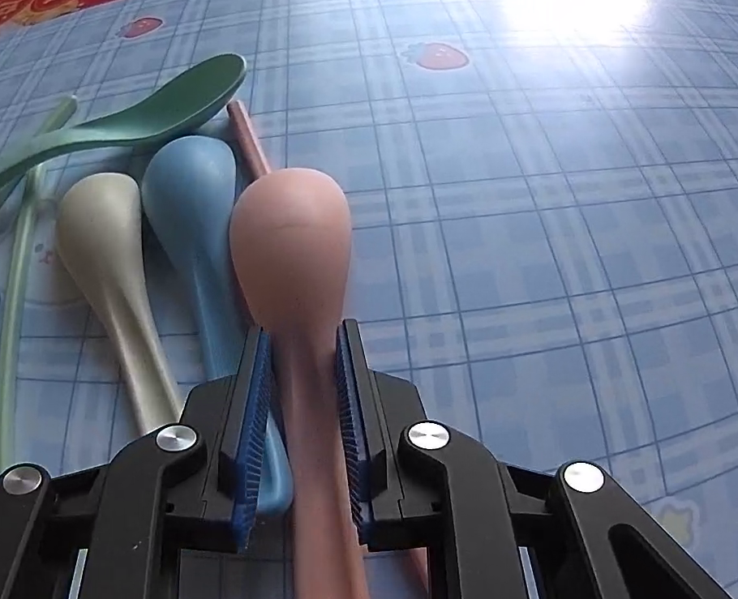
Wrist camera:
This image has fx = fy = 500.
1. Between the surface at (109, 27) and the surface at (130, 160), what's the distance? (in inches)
Around 5.8 inches.
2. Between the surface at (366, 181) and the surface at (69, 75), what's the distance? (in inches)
Around 7.6 inches.
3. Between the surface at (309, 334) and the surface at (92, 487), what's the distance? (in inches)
Around 2.7 inches.
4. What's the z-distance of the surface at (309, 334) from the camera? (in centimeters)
It's about 12.6 centimeters away.
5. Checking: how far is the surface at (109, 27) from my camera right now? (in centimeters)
The depth is 25.2 centimeters.
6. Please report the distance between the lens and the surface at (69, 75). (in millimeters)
It's 225 millimeters away.
